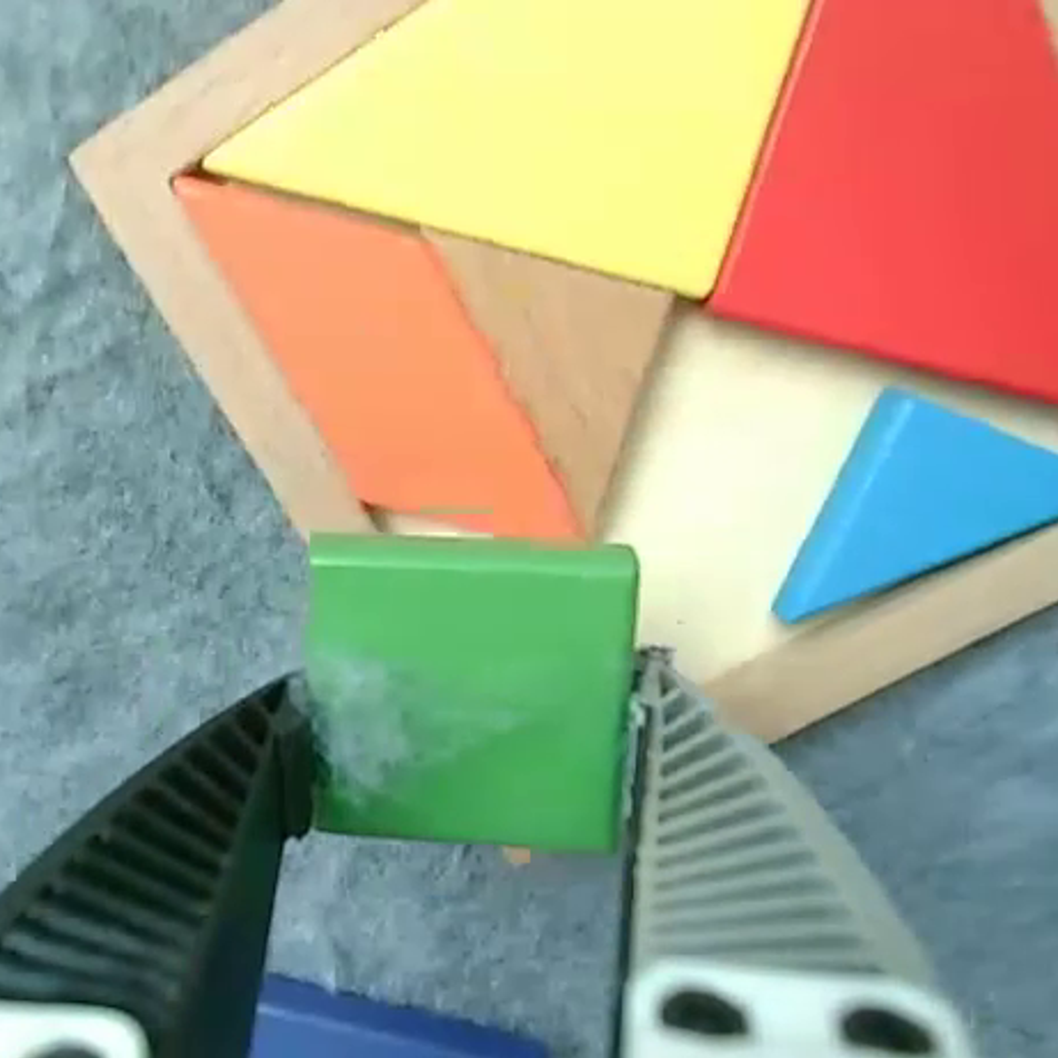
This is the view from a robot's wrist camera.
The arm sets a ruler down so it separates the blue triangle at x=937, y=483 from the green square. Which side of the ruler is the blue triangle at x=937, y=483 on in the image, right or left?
right

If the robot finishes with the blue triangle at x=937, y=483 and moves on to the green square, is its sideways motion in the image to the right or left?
left

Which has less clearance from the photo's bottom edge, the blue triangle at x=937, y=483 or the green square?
the green square

